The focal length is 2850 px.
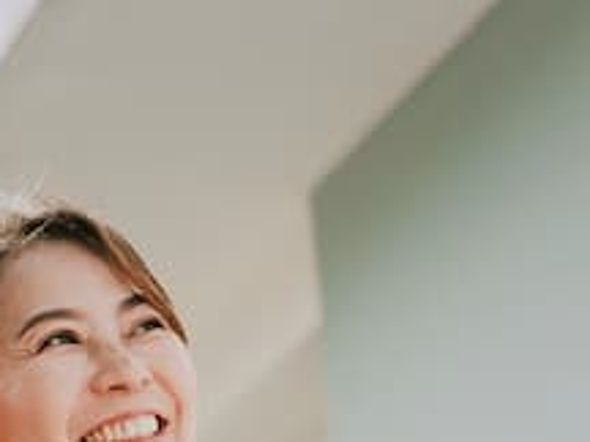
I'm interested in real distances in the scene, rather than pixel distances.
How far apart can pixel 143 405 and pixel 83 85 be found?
2313 mm

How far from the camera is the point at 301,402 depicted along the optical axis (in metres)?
8.02

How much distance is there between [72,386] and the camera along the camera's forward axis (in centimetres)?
361

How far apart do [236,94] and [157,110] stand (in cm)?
18

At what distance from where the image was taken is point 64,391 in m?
3.61

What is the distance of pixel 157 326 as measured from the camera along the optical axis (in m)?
3.74

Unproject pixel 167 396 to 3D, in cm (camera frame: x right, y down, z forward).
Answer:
(-16, 23, 365)

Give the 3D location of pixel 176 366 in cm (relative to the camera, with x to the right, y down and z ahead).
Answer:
(-15, 19, 369)

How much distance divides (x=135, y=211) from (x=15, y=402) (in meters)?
2.82

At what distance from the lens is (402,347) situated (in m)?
5.88

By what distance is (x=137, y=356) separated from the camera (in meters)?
3.66

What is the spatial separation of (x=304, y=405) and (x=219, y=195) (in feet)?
5.83

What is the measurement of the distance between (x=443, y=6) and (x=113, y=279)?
1.97 metres

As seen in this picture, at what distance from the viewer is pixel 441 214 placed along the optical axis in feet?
18.8

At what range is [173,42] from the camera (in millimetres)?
5672

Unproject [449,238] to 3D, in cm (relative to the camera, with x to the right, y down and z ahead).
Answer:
(31, 4, 569)

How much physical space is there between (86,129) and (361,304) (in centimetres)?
70

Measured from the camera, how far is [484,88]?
559 cm
